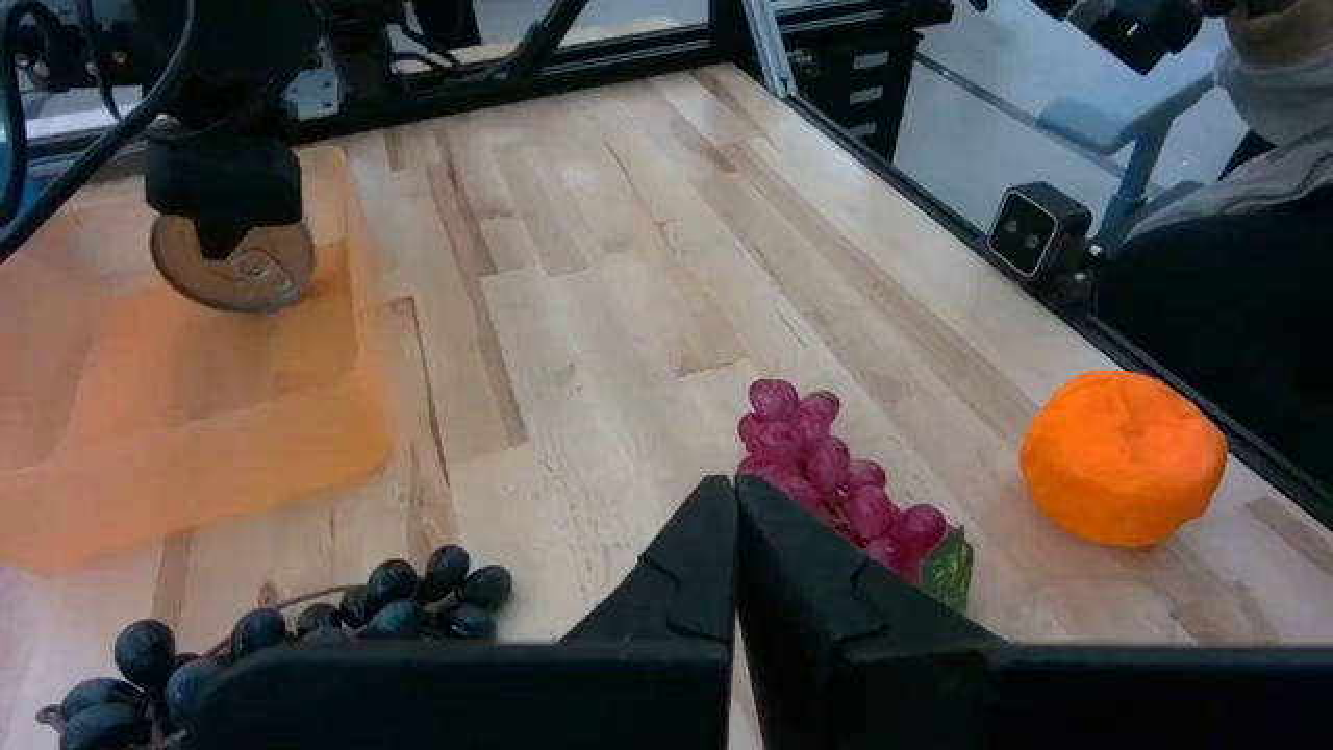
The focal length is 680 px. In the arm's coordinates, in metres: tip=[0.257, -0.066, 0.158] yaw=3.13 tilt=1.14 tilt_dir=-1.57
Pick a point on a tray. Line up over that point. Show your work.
Tray: at (126, 446)
Spot straight below the gripper: below the image
Error right in the image ≈ -0.238 m
Error up in the image ≈ 0.111 m
Image right, in the arm's axes = (cos(yaw), sin(yaw)) = (cos(3.13), sin(3.13)) = (-1.000, 0.012)
Image up, in the arm's axes = (-sin(yaw), cos(yaw)) = (-0.012, -1.000)
Move = error right · image right + error up · image up = -0.238 · (-1.000, 0.012) + 0.111 · (-0.012, -1.000) = (0.237, -0.114) m
New position = tip + move = (0.257, -0.066) + (0.237, -0.114) = (0.494, -0.180) m
Length of the move = √(0.237² + (-0.114)²) = 0.263 m
Already lined up (within 0.02 m)? 0.263 ≥ 0.02, so no
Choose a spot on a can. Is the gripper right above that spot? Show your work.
Can: at (232, 259)
Spot straight below the gripper: below the image
Error right in the image ≈ -0.285 m
Error up in the image ≈ 0.281 m
Image right, in the arm's axes = (cos(yaw), sin(yaw)) = (cos(3.13), sin(3.13)) = (-1.000, 0.012)
Image up, in the arm's axes = (-sin(yaw), cos(yaw)) = (-0.012, -1.000)
Move = error right · image right + error up · image up = -0.285 · (-1.000, 0.012) + 0.281 · (-0.012, -1.000) = (0.282, -0.284) m
New position = tip + move = (0.257, -0.066) + (0.282, -0.284) = (0.539, -0.350) m
Length of the move = √(0.282² + (-0.284)²) = 0.400 m
Lined up (within 0.02 m)? 0.400 ≥ 0.02, so no
